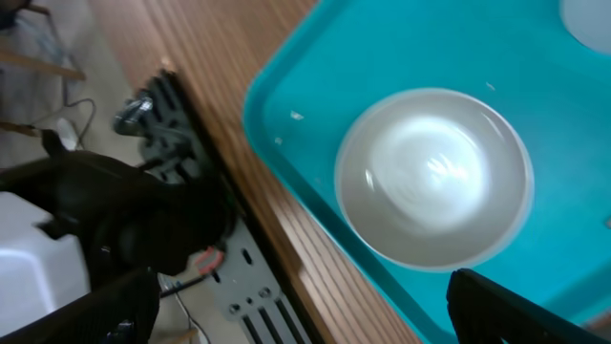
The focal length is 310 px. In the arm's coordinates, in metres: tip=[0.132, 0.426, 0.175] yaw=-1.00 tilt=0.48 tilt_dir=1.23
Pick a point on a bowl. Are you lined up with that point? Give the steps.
Bowl: pixel (433, 167)
Where the gripper would land: (363, 207)
Error right in the image ≈ 0.051 m
Error up in the image ≈ 0.030 m
Image right, in the arm's axes = (cos(yaw), sin(yaw)) = (cos(-1.00), sin(-1.00)) = (0.540, -0.841)
Image up, in the arm's axes = (-sin(yaw), cos(yaw)) = (0.841, 0.540)
Move = error right × image right + error up × image up = 0.051 × (0.540, -0.841) + 0.030 × (0.841, 0.540) = (0.053, -0.027) m
Target = tip + move = (0.132, 0.426) + (0.053, -0.027) = (0.185, 0.399) m
Length of the move = √(0.053² + (-0.027)²) = 0.059 m
Lined up (within 0.02 m)? 0.059 ≥ 0.02, so no
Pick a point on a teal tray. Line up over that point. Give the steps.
Teal tray: pixel (484, 48)
Where the gripper would land: (363, 207)
Error right in the image ≈ 0.084 m
Error up in the image ≈ 0.120 m
Image right, in the arm's axes = (cos(yaw), sin(yaw)) = (cos(-1.00), sin(-1.00)) = (0.540, -0.841)
Image up, in the arm's axes = (-sin(yaw), cos(yaw)) = (0.841, 0.540)
Move = error right × image right + error up × image up = 0.084 × (0.540, -0.841) + 0.120 × (0.841, 0.540) = (0.146, -0.006) m
Target = tip + move = (0.132, 0.426) + (0.146, -0.006) = (0.278, 0.420) m
Length of the move = √(0.146² + (-0.006)²) = 0.146 m
Lined up already (within 0.02 m)? 0.146 ≥ 0.02, so no
